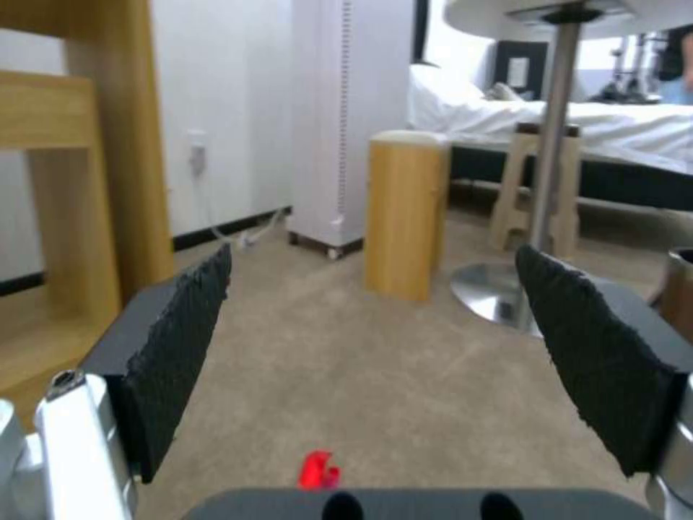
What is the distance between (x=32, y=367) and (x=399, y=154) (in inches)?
38.47

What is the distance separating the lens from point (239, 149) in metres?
1.70

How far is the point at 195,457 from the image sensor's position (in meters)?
0.63

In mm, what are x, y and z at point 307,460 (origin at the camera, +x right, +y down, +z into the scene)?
(-70, 263, 602)

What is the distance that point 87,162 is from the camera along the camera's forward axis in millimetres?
645

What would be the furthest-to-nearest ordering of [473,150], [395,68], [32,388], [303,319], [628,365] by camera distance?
[473,150] → [395,68] → [303,319] → [32,388] → [628,365]

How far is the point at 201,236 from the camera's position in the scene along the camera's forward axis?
5.273 feet

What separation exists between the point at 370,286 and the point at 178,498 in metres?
0.80

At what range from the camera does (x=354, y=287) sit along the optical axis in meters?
1.27

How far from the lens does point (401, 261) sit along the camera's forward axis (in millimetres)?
1190

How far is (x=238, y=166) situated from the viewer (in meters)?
1.71

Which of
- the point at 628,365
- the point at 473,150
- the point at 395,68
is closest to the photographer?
the point at 628,365

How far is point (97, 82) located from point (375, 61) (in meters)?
0.99

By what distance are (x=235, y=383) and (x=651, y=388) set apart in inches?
32.24

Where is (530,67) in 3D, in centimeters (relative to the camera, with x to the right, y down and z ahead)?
(238.6, -185.0, 460.7)

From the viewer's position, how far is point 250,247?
157.5 centimetres

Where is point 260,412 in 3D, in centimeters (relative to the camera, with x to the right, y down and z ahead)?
(-18.4, 24.4, 73.2)

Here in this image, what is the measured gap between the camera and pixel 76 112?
0.62 metres

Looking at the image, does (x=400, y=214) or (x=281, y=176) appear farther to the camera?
(x=281, y=176)

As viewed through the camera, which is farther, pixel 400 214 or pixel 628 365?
pixel 400 214

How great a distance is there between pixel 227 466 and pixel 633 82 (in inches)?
175.88

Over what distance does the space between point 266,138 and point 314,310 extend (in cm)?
96.9

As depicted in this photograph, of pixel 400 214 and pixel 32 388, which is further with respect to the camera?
pixel 400 214
